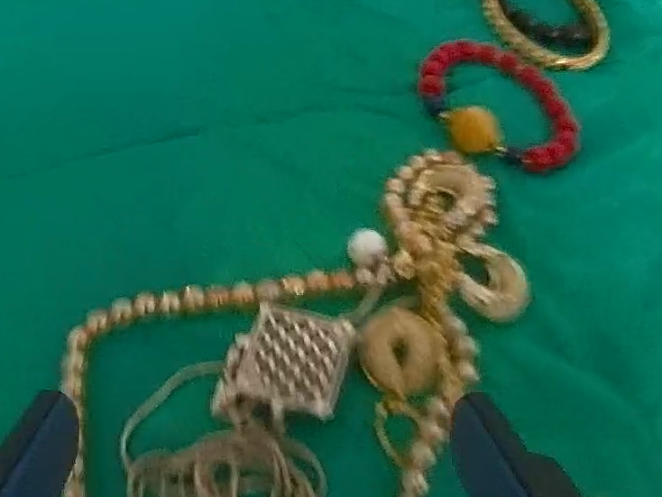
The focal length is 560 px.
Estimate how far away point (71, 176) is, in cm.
17.8
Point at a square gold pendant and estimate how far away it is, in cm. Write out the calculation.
Location: (290, 363)
Edge pixels: (227, 356), (346, 375)
Apparent size = √((346 - 227)² + (375 - 356)²) = 121 px
True size ≈ 3.0 cm
Distance = focal length × true size / apparent size = 560 × 3.0 / 121 = 13.9 cm
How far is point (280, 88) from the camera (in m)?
0.20
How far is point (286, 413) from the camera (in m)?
0.14
